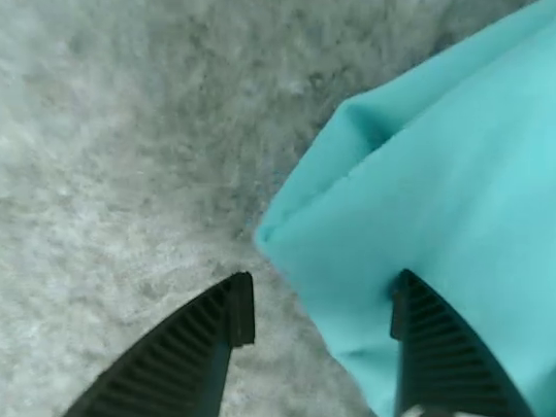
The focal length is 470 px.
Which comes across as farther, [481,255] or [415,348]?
[481,255]

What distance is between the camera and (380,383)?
0.499 ft

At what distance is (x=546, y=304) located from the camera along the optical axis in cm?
14.6

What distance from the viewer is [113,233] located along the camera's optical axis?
5.67 inches

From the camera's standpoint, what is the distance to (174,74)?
0.125 meters

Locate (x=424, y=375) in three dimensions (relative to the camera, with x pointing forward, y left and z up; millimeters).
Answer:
(86, -26, -30)

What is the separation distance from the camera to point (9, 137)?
130 mm

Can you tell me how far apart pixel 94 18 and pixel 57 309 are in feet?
0.305

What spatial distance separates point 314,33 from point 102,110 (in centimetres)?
6.1

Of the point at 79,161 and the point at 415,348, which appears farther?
the point at 79,161

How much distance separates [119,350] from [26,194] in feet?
0.204

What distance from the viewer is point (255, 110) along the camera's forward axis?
0.130m

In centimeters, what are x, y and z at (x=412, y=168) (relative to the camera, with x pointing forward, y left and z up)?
(12.4, -3.5, 1.1)

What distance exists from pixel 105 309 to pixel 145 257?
0.025 meters

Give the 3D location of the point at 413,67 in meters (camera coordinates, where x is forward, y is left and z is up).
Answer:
(0.128, -0.037, 0.038)

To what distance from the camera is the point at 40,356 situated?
163 mm

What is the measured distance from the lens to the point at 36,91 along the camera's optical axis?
0.409 ft

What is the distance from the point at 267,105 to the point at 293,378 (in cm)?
9.7

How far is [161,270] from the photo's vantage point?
0.150m

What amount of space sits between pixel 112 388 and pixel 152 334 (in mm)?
16
